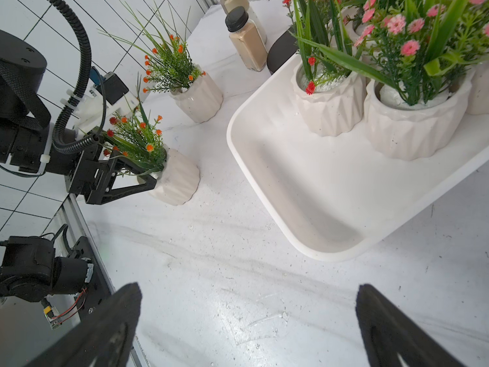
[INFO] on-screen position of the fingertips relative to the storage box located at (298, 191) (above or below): below
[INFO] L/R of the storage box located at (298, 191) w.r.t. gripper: right
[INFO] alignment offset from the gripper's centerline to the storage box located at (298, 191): right: 7 centimeters; down: 8 centimeters
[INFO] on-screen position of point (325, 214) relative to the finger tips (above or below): above
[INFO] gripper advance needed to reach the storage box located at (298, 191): 21 centimeters
